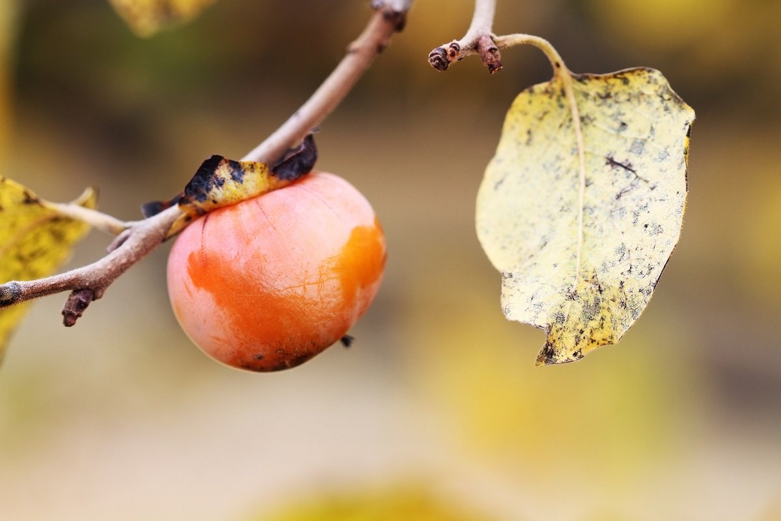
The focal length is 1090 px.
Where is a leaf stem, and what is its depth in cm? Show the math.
Pixel: (89, 217)
Opposite edges: (41, 202), (125, 229)
Apparent span = √((125 − 41)² + (229 − 202)²) = 88 px
Actual span ≈ 2.3 cm
Distance = focal length × actual span / apparent span = 1090 × 2.3 / 88 = 28.5 cm
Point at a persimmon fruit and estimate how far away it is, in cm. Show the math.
Pixel: (277, 273)
Opposite edges: (180, 325), (377, 220)
Apparent span = √((377 − 180)² + (325 − 220)²) = 223 px
Actual span ≈ 5.3 cm
Distance = focal length × actual span / apparent span = 1090 × 5.3 / 223 = 25.9 cm
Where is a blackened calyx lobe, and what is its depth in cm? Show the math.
Pixel: (204, 180)
Opposite edges: (188, 202), (221, 155)
Apparent span = √((221 − 188)² + (202 − 155)²) = 57 px
Actual span ≈ 1.4 cm
Distance = focal length × actual span / apparent span = 1090 × 1.4 / 57 = 26.8 cm
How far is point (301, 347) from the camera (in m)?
0.27
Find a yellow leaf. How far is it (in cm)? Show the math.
Pixel: (586, 204)
Opposite edges: (547, 363), (617, 73)
Apparent span = √((617 − 547)² + (363 − 73)²) = 298 px
Actual span ≈ 7.2 cm
Distance = focal length × actual span / apparent span = 1090 × 7.2 / 298 = 26.3 cm
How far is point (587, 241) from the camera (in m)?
0.26
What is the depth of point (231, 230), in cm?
26.1
